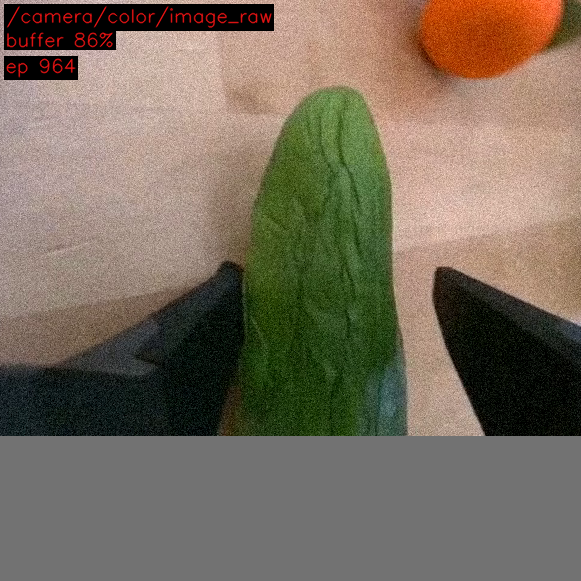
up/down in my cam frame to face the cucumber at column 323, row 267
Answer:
To point straight at the cucumber at column 323, row 267, the robot's hand shifts in its camera picture up.
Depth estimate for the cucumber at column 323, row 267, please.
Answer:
The cucumber at column 323, row 267 appears at a camera distance of 3.2 inches.
